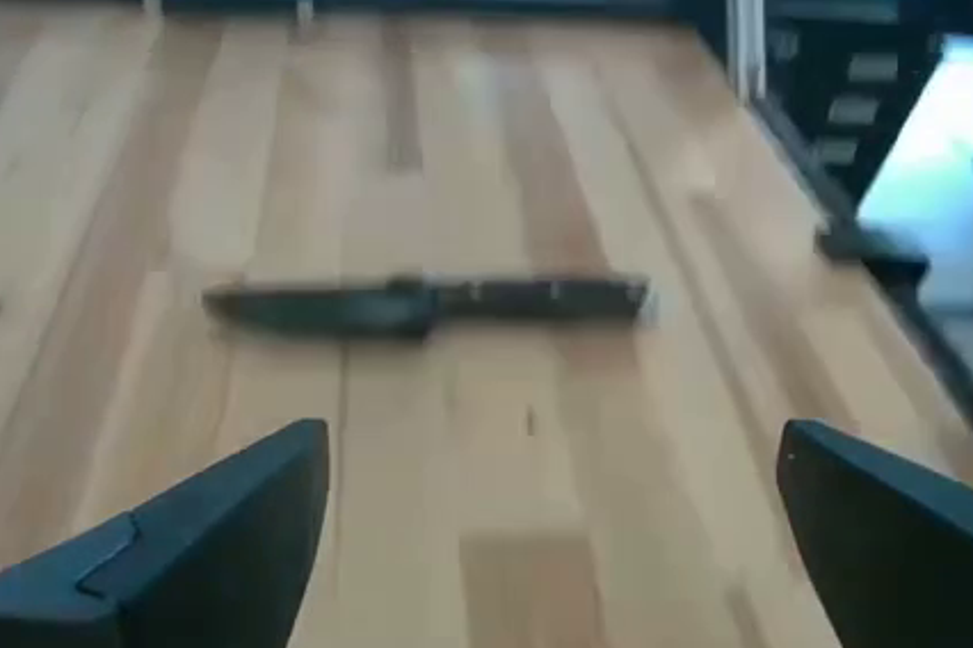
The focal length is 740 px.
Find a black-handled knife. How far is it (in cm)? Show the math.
Position in the image: (396, 309)
Opposite edges: (208, 308), (640, 308)
Apparent span = 640 - 208 = 432 px
Actual span ≈ 19.1 cm
Depth = focal length * actual span / apparent span = 740 * 19.1 / 432 = 32.7 cm
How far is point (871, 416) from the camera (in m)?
0.322
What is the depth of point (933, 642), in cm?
7.5
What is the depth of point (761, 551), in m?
0.269
